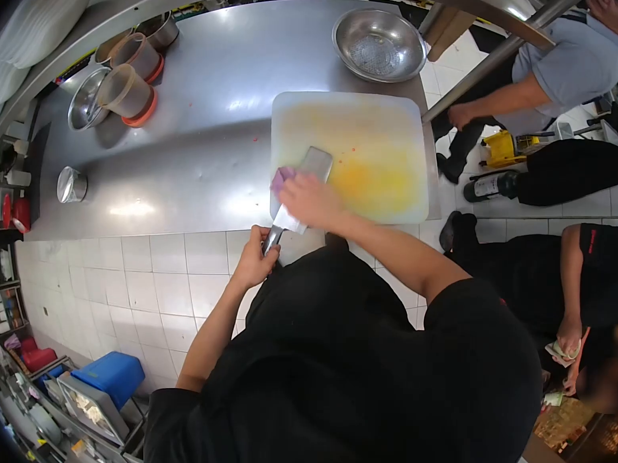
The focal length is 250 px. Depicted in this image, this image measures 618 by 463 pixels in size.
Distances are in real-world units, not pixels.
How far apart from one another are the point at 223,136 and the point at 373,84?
42.3 cm

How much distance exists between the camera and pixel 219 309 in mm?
448

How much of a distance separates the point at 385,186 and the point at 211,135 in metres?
0.473

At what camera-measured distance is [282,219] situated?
560mm

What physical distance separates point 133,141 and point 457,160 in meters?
1.514

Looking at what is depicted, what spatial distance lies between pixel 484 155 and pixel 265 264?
5.789 ft

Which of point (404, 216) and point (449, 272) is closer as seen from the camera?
point (449, 272)

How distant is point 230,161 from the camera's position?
59.5 cm

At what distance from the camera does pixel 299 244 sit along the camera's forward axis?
4.532ft

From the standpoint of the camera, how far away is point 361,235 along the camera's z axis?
1.496 ft

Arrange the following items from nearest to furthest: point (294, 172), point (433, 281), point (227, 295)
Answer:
point (433, 281), point (227, 295), point (294, 172)

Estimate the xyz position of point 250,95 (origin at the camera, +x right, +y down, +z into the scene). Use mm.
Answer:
(-166, -372, 587)

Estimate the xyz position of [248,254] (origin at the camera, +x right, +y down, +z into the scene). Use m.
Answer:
(-0.125, 0.047, 0.497)

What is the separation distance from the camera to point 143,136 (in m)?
0.580

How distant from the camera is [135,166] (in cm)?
58.8

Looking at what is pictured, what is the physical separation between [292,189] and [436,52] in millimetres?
563

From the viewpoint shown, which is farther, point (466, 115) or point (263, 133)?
point (466, 115)

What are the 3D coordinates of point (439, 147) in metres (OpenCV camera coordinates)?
(0.869, -0.558, 1.401)

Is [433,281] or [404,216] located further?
[404,216]

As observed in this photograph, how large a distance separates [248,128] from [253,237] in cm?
29.2

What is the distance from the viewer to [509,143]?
1125 millimetres

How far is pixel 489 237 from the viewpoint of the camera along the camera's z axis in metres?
1.053

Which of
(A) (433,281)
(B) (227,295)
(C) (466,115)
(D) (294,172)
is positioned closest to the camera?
(A) (433,281)
